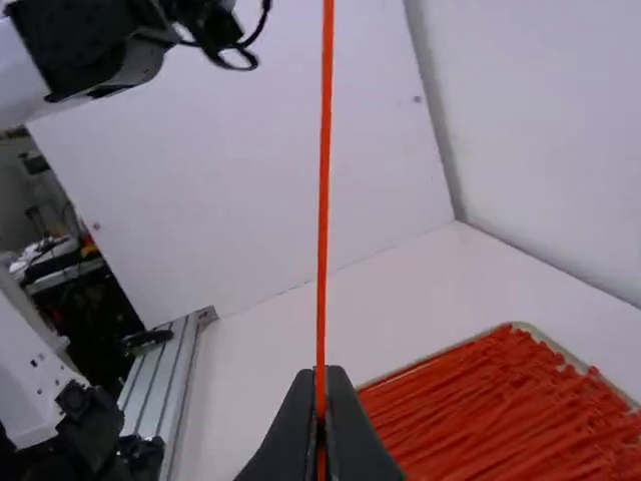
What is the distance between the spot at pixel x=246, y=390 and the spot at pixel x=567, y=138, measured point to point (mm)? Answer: 625 mm
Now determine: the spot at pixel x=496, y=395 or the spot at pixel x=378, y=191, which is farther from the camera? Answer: the spot at pixel x=378, y=191
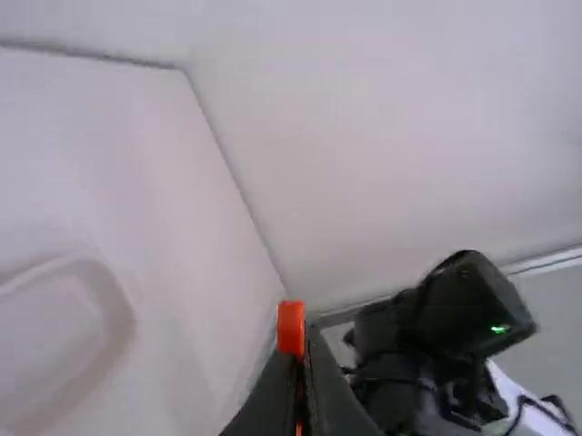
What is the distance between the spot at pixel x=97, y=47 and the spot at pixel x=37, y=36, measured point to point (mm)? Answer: 123 mm
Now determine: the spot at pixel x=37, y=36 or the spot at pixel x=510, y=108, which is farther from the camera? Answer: the spot at pixel x=510, y=108
